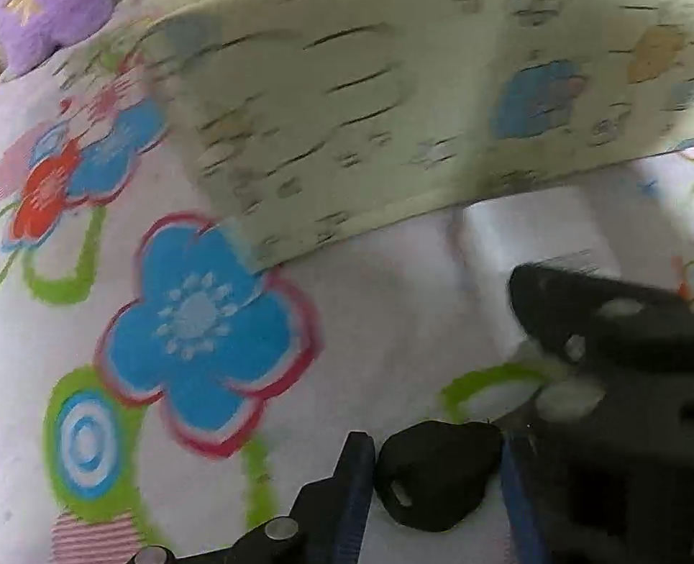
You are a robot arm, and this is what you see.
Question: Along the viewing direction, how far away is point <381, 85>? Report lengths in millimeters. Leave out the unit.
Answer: 95

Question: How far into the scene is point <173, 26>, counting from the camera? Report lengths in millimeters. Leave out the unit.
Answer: 70

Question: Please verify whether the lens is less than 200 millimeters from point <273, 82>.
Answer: yep

